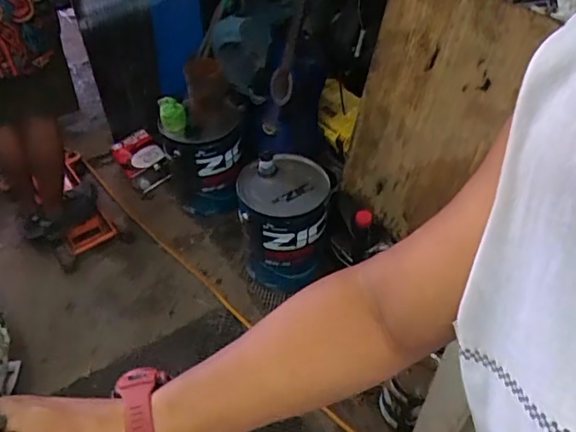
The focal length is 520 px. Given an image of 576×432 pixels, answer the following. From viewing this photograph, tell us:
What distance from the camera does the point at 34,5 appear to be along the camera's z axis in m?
1.302

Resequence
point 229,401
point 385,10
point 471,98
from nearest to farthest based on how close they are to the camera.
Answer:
1. point 229,401
2. point 471,98
3. point 385,10

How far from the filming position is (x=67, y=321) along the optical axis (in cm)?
176.4

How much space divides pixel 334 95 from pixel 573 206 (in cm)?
177.8

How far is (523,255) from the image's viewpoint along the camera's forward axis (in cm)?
28.2

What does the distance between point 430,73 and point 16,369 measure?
1519mm

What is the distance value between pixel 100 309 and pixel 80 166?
26.30 inches

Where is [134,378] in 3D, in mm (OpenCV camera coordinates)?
(-128, 135, 432)

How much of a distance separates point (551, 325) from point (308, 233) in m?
1.321

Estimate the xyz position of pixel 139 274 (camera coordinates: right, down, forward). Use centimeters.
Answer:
(-55.0, 21.6, 192.5)

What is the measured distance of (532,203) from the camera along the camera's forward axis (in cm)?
26.7

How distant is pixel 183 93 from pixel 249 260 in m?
0.877

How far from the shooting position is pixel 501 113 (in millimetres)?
1260

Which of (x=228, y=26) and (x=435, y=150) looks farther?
(x=228, y=26)

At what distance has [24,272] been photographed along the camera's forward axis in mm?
1903

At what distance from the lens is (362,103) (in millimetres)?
1684

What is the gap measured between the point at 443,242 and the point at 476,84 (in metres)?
1.090

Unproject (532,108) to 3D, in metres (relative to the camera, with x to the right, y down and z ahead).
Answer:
(0.120, -0.053, 0.257)

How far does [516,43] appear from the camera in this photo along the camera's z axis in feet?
3.986

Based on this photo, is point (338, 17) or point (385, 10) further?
point (338, 17)

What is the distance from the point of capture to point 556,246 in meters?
0.261

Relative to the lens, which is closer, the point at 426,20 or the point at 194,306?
the point at 426,20

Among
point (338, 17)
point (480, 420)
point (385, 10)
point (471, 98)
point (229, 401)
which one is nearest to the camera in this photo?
point (480, 420)
